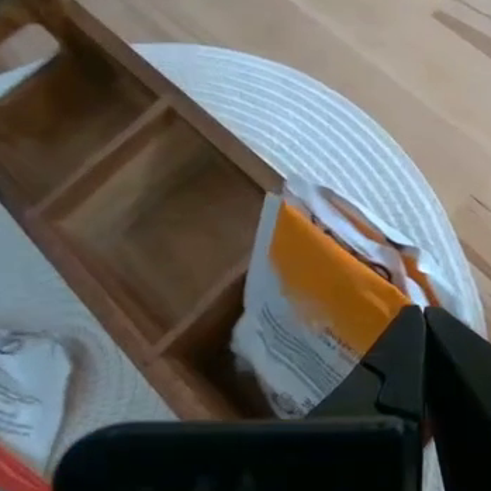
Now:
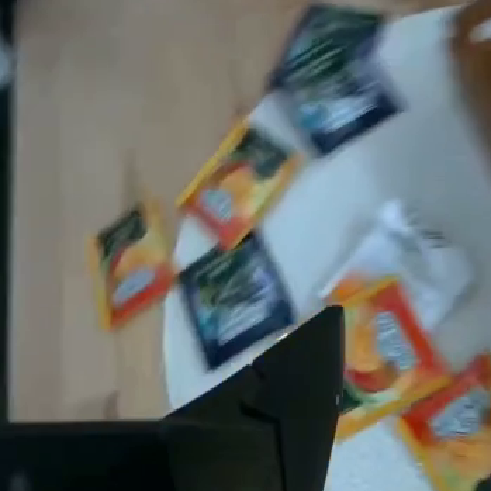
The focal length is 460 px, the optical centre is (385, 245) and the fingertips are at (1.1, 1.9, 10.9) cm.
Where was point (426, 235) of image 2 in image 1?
[1, 342]
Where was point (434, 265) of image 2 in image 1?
[15, 375]
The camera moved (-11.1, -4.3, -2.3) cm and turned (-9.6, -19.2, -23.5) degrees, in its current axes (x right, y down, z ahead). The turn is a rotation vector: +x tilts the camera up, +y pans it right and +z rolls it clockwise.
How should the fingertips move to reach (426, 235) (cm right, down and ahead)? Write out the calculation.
Match in image 1: (1, 342)
Lens distortion: small
With the camera's turn undone = (1, 342) rotated by (9.6, 19.2, 23.5) degrees = (217, 151)
Parallax in x = 217 - 426 = -209 px
Pixels from centre = 217 - 385 = -168 px
Depth = (focal length * move right - pixels from centre * move ahead) / parallax = (460 * (-11.1) - (-168) * (-2.3)) / (-209) = (-5106 - 386.4) / (-209) = -5492.4 / (-209) = 26.3 cm
Right of the camera = (x - centre x) * depth / focal length = (426 - 385) * 26.3 / 460 = 2.3 cm
Down from the camera = (y - centre y) * depth / focal length = (235 - 245) * 26.3 / 460 = -0.6 cm
From the fingertips = (right, down, depth) - fingertips = (2.3, -0.6, 26.3) - (1.1, 1.9, 10.9) = (1.2, -2.5, 15.4) cm
If I closed now, would that point be between the fingertips? no
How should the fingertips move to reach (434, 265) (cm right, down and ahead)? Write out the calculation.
Match in image 1: (15, 375)
Lens distortion: small
With the camera's turn undone = (15, 375) rotated by (9.6, 19.2, 23.5) degrees = (218, 180)
Parallax in x = 218 - 434 = -216 px
Pixels from centre = 218 - 385 = -167 px
Depth = (focal length * move right - pixels from centre * move ahead) / parallax = (460 * (-11.1) - (-167) * (-2.3)) / (-216) = (-5106 - 384.1) / (-216) = -5490.1 / (-216) = 25.4 cm
Right of the camera = (x - centre x) * depth / focal length = (434 - 385) * 25.4 / 460 = 2.7 cm
Down from the camera = (y - centre y) * depth / focal length = (265 - 245) * 25.4 / 460 = 1.1 cm
From the fingertips = (right, down, depth) - fingertips = (2.7, 1.1, 25.4) - (1.1, 1.9, 10.9) = (1.6, -0.8, 14.5) cm
If I closed now, would that point be between the fingertips? no
